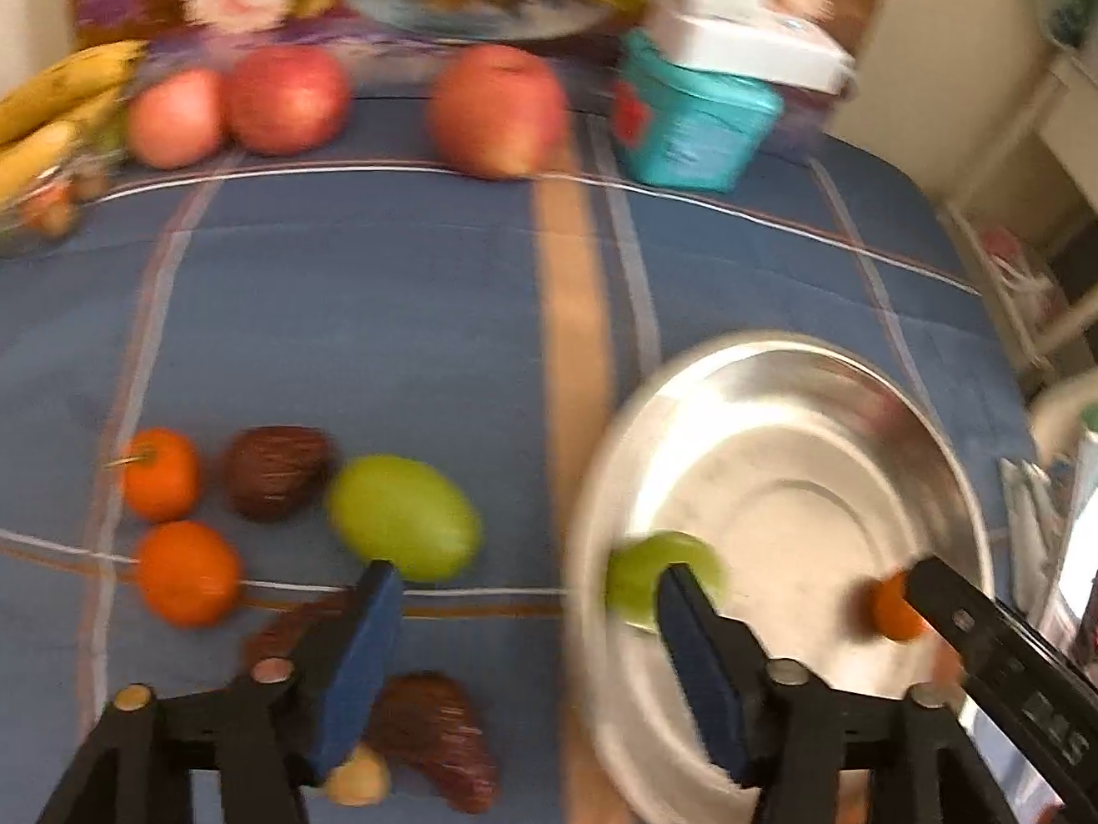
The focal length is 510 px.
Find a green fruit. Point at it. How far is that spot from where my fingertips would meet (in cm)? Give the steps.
Where the fingertips would meet: at (522, 566), depth ≈ 13.1 cm
Green fruit: at (392, 508), depth ≈ 15.5 cm
Forward = object depth - fingertip depth = 15.5 - 13.1 = 2.4 cm
Right of the fingertips ≈ -4.1 cm
Down from the fingertips ≈ -1.1 cm
Straight-line distance = √(forward² + right² + down²) = √(2.4² + (-4.1)² + (-1.1)²) = 4.9 cm
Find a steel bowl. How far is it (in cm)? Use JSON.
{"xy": [772, 447], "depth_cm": 22.0}
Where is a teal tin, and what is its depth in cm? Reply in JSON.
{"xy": [684, 128], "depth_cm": 23.7}
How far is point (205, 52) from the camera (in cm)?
22.4
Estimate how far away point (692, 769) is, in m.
0.158
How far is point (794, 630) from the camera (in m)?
0.189
